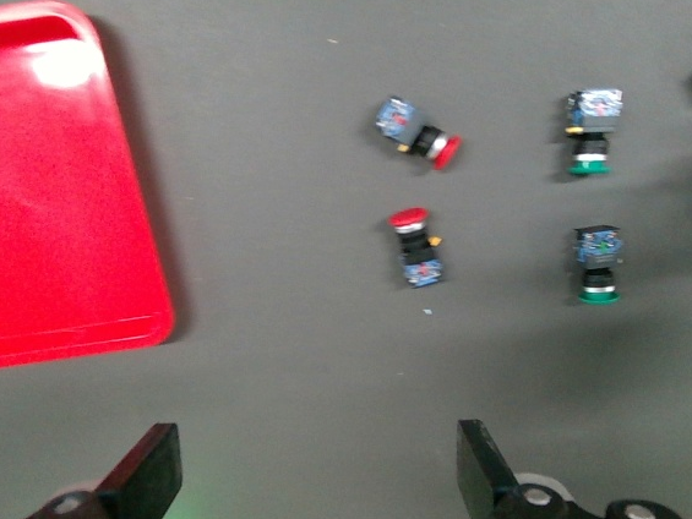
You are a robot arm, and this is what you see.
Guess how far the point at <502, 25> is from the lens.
0.446m
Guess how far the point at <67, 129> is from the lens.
0.474m
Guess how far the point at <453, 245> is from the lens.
0.496m
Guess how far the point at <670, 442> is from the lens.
0.548m
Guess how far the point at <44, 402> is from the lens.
0.547m
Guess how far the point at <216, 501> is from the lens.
0.577m
